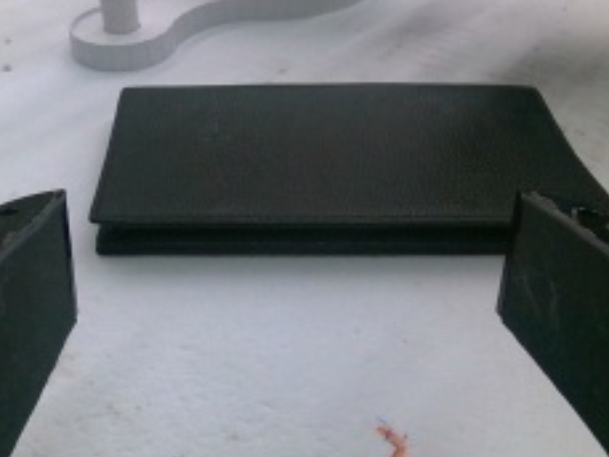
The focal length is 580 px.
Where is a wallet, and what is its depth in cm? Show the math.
Location: (352, 168)
Edge pixels: (105, 168), (586, 168)
Span in the image = 586 - 105 = 481 px
Physical span ≈ 18.7 cm
Depth = focal length * physical span / span in the image = 580 * 18.7 / 481 = 22.5 cm
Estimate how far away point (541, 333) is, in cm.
9.5
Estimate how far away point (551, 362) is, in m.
0.093
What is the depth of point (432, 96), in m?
0.260
